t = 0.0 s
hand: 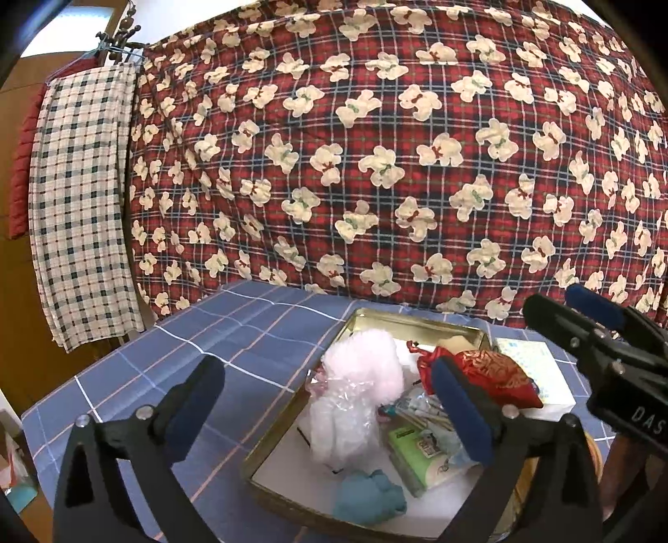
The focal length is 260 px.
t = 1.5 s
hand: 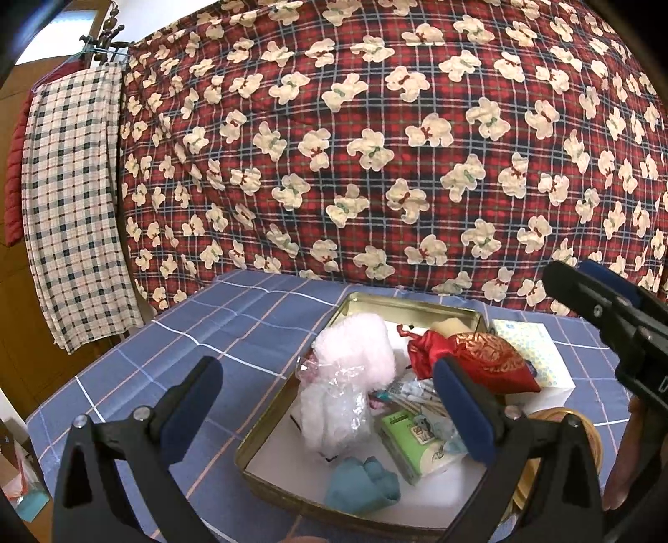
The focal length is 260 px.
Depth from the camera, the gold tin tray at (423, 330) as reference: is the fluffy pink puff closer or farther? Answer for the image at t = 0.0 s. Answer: closer
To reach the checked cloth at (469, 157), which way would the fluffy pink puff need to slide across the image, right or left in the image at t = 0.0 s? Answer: right
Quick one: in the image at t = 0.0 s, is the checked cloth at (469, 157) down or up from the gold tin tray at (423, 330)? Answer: up
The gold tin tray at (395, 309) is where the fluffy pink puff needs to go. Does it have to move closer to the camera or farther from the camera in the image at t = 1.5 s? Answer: farther
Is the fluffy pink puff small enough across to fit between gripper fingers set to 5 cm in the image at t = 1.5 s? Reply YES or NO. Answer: NO
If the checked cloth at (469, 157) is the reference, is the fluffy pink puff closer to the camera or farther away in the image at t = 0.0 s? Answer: closer
